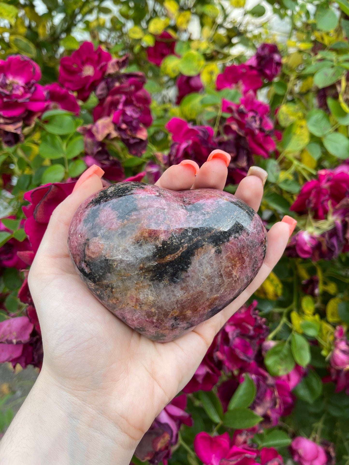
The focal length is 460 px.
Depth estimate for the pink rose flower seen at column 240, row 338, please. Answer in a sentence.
The distance between the lens and the pink rose flower seen at column 240, row 338 is 33.1 centimetres.
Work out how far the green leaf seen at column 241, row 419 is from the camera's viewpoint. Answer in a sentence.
The range from the camera to the green leaf seen at column 241, row 419 is 32.3 centimetres.
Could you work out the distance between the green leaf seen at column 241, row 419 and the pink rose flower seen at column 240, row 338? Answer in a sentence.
Taking depth into account, the green leaf seen at column 241, row 419 and the pink rose flower seen at column 240, row 338 are 5.5 centimetres apart.
